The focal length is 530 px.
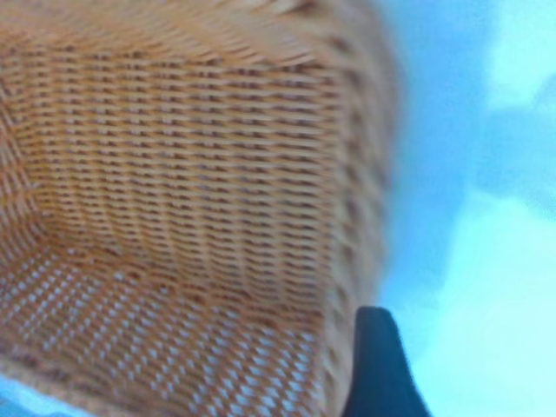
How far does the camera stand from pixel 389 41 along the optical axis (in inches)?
7.86

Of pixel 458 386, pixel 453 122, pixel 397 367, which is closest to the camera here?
pixel 397 367

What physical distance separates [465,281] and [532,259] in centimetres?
2.9

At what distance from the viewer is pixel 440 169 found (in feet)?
0.699

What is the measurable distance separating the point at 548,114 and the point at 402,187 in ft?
0.200

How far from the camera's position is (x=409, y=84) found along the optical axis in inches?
8.08

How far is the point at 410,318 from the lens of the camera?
0.250 metres

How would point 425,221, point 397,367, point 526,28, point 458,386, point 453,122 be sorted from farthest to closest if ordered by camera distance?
1. point 458,386
2. point 425,221
3. point 453,122
4. point 526,28
5. point 397,367

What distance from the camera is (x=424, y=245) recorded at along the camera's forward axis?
23.1cm

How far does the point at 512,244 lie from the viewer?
21.2 centimetres

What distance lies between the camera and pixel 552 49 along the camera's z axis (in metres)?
0.177

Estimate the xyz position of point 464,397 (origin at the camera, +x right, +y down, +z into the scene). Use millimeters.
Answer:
(91, 88, 254)

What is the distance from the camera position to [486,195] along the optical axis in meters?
0.209

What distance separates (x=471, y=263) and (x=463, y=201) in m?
0.029

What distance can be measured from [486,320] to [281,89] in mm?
133

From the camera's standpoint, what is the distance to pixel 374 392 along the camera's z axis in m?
0.089

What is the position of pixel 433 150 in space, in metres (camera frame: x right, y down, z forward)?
(0.064, -0.025, 0.211)

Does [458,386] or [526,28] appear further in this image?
[458,386]

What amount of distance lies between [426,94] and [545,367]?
0.416 ft

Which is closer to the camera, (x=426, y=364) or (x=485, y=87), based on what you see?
(x=485, y=87)

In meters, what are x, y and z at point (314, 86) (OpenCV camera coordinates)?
(0.017, -0.051, 0.213)

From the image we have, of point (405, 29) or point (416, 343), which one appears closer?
point (405, 29)

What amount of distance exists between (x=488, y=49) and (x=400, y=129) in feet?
0.142
